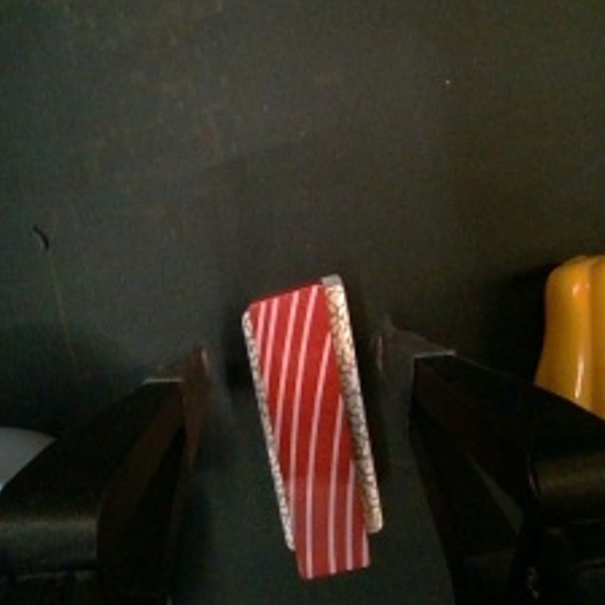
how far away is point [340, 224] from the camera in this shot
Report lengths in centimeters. 16.2 centimeters.
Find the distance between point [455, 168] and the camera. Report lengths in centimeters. 15.8 centimeters.
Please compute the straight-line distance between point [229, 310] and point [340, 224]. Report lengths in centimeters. 5.1 centimeters.
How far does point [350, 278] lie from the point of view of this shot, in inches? 6.5 inches.
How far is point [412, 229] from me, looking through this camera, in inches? 6.4 inches.
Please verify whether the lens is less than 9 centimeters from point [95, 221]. No.
